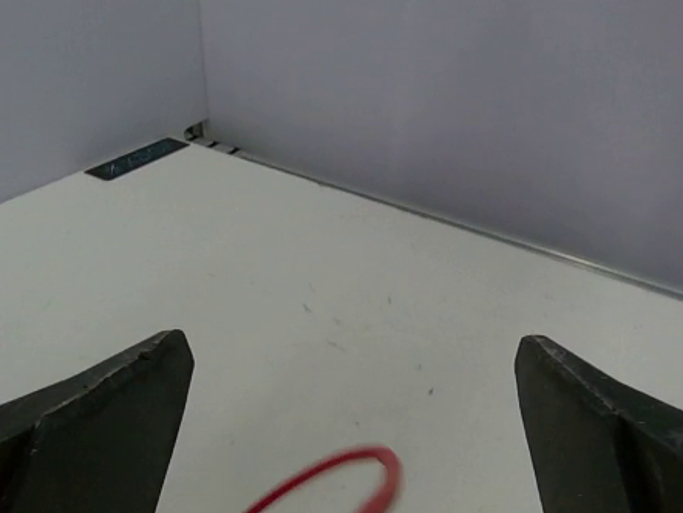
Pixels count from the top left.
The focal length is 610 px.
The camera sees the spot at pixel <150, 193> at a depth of 21.8 in.
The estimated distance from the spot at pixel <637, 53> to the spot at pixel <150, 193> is 16.6 in.
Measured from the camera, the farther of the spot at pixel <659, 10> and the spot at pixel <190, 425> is the spot at pixel <659, 10>.
